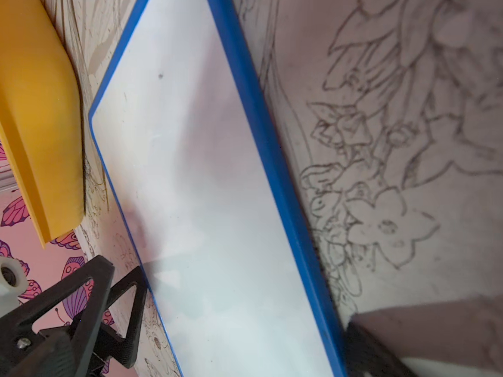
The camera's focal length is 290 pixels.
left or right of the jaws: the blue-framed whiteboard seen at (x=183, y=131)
left
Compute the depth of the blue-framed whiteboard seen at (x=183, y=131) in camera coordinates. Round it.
14cm
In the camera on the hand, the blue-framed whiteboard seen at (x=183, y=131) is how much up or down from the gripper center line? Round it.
up 5cm
